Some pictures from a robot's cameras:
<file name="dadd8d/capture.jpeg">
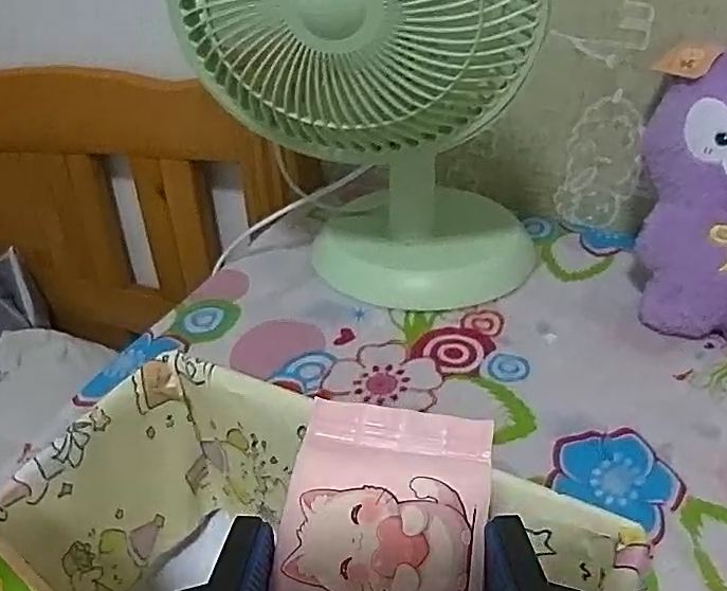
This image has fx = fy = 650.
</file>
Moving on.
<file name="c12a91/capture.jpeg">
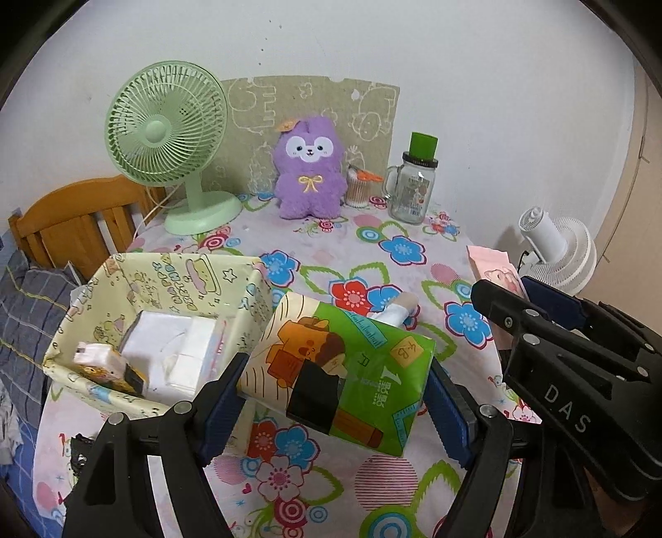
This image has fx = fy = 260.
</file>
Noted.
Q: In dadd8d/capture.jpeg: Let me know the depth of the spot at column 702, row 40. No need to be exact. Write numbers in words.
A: four hundred thirty-one millimetres
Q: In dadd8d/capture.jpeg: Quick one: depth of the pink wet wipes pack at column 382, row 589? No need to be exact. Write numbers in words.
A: one hundred eight millimetres
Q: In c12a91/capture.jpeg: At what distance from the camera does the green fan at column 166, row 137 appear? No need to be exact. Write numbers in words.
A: two hundred fifty-seven millimetres
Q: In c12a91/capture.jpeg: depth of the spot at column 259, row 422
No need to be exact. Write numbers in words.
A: two hundred three millimetres
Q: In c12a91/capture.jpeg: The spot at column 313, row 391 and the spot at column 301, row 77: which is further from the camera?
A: the spot at column 301, row 77
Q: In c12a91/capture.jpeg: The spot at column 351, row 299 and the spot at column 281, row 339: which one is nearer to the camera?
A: the spot at column 281, row 339
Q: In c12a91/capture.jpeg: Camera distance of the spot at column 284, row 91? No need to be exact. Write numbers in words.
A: four hundred nine millimetres
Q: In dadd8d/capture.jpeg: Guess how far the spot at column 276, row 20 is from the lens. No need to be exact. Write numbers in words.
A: three hundred twenty-three millimetres
